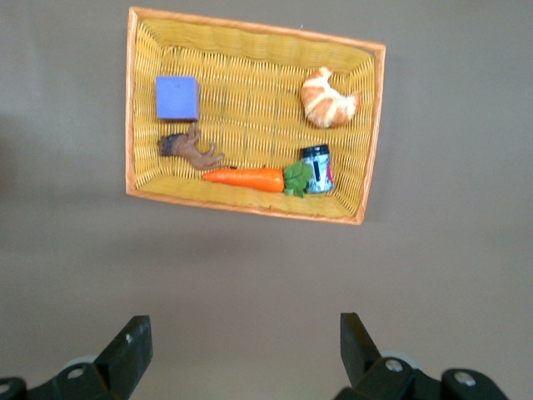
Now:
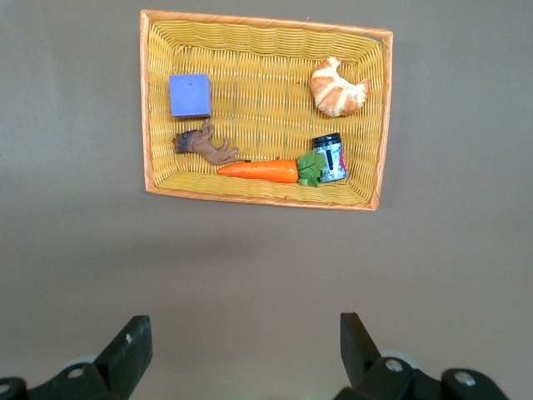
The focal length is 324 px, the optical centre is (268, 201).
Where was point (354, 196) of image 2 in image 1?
[339, 209]
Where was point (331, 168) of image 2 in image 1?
[317, 180]
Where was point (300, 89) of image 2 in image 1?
[290, 97]
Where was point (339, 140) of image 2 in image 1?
[327, 151]
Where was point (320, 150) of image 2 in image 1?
[307, 160]
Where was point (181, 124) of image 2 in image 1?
[167, 126]
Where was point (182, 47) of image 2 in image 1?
[172, 48]
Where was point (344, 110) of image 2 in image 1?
[333, 121]
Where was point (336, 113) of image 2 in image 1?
[326, 124]
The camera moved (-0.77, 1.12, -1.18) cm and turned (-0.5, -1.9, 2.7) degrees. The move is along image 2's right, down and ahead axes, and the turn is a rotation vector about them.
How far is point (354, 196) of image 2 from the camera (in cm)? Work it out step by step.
Same point in image 1: (339, 209)
Lens distortion: small
With the camera's turn undone = (339, 209) rotated by (0.5, 1.9, -2.7) degrees = (351, 203)
Parallax in y = 203 - 196 = 7 px, too small to triangulate
Depth by eye: about 56.8 cm
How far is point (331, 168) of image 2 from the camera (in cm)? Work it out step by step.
Same point in image 1: (317, 180)
Lens distortion: small
With the camera's turn undone = (317, 180) rotated by (0.5, 1.9, -2.7) degrees = (327, 174)
Parallax in y = 174 - 168 = 6 px, too small to triangulate
Depth by eye: about 54.7 cm
